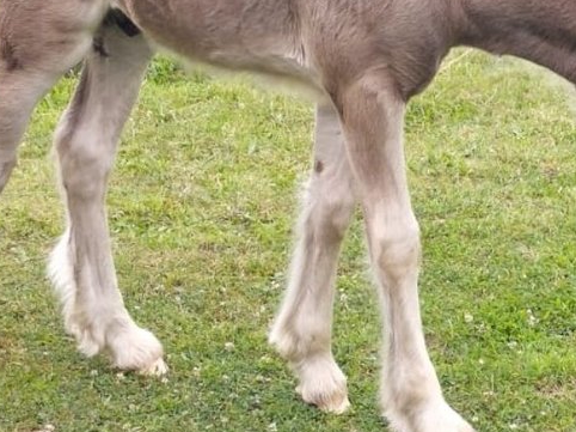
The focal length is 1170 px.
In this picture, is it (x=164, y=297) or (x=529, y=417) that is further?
(x=164, y=297)

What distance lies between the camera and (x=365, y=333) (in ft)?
15.8

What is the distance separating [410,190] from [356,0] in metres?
2.47

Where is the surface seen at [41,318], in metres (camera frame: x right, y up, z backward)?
(-1.02, -0.42, -4.88)

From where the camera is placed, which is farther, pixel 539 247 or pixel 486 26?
pixel 539 247

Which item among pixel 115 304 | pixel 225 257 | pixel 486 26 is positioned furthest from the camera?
pixel 225 257

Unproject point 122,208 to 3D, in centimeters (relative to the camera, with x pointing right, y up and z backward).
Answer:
(-83, 4, -586)

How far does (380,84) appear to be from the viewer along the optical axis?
12.2 feet

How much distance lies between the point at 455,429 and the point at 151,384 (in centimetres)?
115

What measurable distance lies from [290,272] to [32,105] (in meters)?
1.13

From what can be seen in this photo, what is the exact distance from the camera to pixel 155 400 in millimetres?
4254

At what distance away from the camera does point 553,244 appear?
5.42 metres

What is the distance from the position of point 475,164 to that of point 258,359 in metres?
2.20

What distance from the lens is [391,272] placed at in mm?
3860

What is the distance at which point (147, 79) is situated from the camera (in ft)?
24.6

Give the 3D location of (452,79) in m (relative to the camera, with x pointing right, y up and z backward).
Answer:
(1.06, 0.88, -7.50)

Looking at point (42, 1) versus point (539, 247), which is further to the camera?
point (539, 247)

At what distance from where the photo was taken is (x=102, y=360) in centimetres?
453

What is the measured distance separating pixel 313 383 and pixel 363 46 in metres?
1.28

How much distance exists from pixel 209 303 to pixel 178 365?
547mm

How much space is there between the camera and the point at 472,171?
20.4 feet

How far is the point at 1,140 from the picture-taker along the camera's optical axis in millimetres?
4285

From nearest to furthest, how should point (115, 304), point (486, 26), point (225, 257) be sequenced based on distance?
1. point (486, 26)
2. point (115, 304)
3. point (225, 257)
